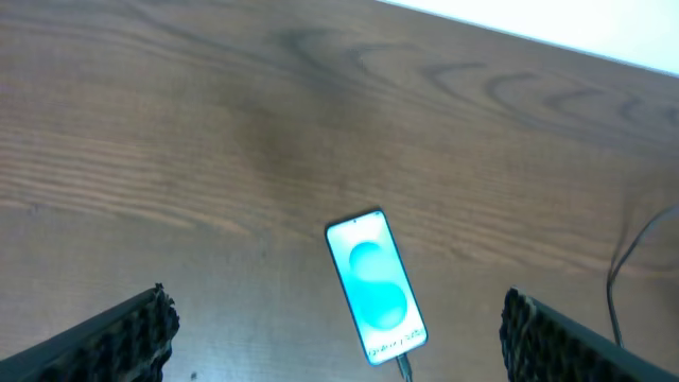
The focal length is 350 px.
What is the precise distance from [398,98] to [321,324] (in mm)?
300

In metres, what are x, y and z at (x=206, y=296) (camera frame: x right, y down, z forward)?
(-0.143, 0.110, 0.360)

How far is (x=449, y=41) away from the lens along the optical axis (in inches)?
19.75

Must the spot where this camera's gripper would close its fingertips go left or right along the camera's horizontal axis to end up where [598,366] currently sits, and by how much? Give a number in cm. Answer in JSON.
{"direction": "right", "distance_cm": 4.8}

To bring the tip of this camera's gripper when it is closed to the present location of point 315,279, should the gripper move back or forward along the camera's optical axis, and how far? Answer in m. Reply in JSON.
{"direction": "forward", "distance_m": 0.292}

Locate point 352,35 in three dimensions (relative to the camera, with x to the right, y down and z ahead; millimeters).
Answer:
(14, -212, 469)

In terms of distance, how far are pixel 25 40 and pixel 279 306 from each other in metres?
0.41

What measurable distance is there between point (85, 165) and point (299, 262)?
251 millimetres

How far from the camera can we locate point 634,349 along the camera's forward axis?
0.45m

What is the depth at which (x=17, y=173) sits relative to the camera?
348 mm

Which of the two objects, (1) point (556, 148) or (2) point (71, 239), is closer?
(2) point (71, 239)

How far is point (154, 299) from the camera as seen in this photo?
8.6 centimetres

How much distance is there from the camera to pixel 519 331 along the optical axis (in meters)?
0.09

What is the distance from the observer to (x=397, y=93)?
1.520ft

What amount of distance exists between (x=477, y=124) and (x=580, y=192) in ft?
0.60

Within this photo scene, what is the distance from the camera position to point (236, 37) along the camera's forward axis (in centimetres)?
43.2

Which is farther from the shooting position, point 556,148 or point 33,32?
point 556,148

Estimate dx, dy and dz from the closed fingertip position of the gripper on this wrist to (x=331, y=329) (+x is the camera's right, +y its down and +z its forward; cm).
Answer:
(-1.1, 11.8, 28.3)

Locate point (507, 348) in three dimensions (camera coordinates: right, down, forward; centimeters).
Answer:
(4.5, 4.3, 9.3)

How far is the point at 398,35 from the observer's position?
19.08 inches

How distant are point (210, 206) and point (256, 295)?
110 millimetres

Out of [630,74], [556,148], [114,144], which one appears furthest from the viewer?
[630,74]

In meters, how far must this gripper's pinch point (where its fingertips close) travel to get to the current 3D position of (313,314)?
0.30

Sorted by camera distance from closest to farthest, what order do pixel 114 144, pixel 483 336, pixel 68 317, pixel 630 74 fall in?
pixel 68 317 → pixel 114 144 → pixel 483 336 → pixel 630 74

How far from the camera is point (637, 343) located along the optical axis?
0.46 m

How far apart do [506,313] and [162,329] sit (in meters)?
0.09

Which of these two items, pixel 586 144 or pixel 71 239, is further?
pixel 586 144
